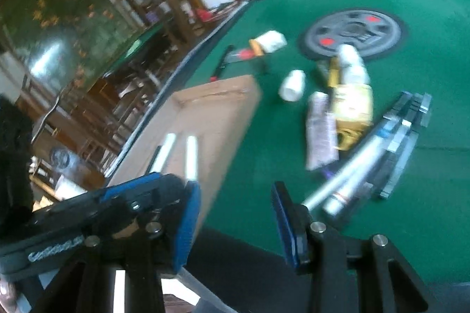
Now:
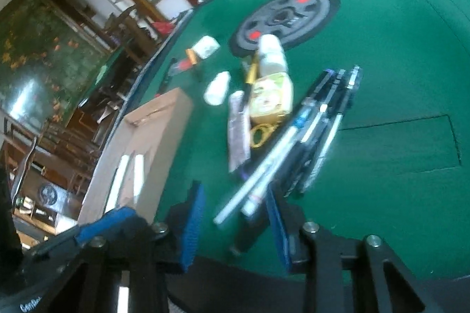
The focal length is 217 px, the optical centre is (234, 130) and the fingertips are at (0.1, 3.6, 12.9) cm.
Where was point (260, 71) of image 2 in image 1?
[343, 78]
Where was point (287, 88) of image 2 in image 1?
[371, 100]
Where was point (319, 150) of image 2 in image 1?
[398, 161]
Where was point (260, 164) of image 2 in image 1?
[344, 166]
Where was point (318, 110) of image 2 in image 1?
[399, 126]
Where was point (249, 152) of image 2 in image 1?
[335, 153]
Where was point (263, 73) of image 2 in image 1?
[347, 81]
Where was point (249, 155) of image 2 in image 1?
[337, 156]
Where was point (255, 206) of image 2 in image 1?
[340, 205]
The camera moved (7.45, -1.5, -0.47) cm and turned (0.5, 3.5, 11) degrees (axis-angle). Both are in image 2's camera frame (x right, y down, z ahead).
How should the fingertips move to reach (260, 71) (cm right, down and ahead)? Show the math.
Match in image 1: (343, 78)
Lens distortion: too large to triangulate
Depth by eye ≈ 25.4 cm
Right of the camera ≈ 3.1 cm
Down from the camera ≈ -7.1 cm
From the fingertips = (right, down, depth) − fingertips = (3.1, -7.1, 25.4) − (0.1, 3.6, 12.9) = (3.0, -10.7, 12.5) cm
Between the fingers? no
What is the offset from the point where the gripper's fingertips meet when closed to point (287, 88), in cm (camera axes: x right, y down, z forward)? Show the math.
Match in image 1: (371, 100)
Lens distortion: too large to triangulate
Depth by eye ≈ 22.0 cm
Right of the camera ≈ 5.6 cm
Down from the camera ≈ -4.4 cm
From the fingertips = (right, down, depth) − fingertips = (5.6, -4.4, 22.0) − (0.1, 3.6, 12.9) = (5.5, -8.0, 9.1) cm
Between the fingers? no
